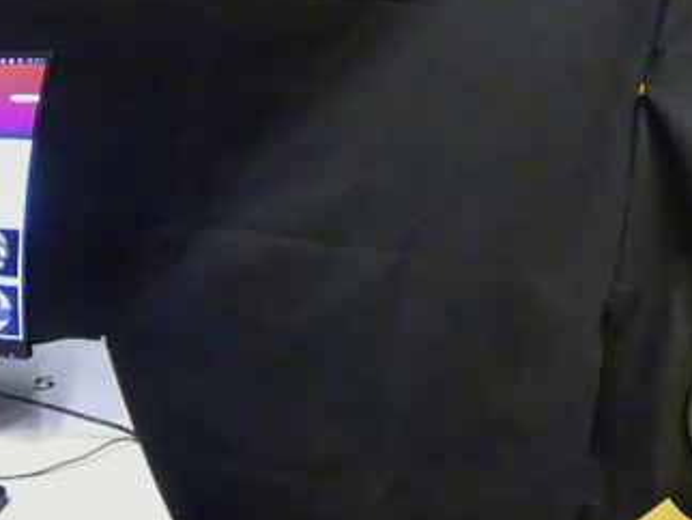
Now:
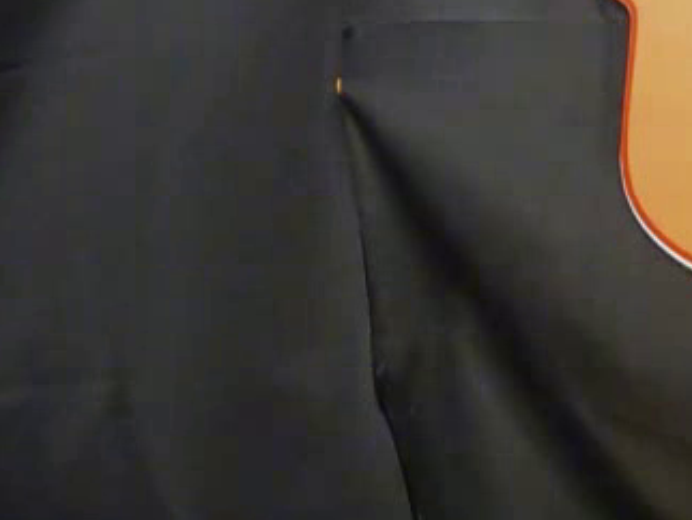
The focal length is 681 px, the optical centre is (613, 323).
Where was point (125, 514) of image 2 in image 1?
[352, 364]
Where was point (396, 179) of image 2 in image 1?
[667, 164]
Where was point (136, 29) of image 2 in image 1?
[509, 3]
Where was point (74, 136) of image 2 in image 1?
[442, 62]
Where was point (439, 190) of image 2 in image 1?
out of view
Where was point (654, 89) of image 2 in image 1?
out of view
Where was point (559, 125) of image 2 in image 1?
out of view
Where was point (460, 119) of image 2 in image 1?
out of view
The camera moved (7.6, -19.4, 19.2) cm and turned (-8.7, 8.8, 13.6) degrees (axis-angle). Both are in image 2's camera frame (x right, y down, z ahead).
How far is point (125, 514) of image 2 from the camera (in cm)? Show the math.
Match in image 1: (352, 364)
Lens distortion: too large to triangulate
Depth by eye ≈ 54.5 cm
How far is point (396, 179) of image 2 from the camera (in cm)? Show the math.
Match in image 1: (667, 164)
Lens distortion: too large to triangulate
Depth by eye ≈ 59.8 cm
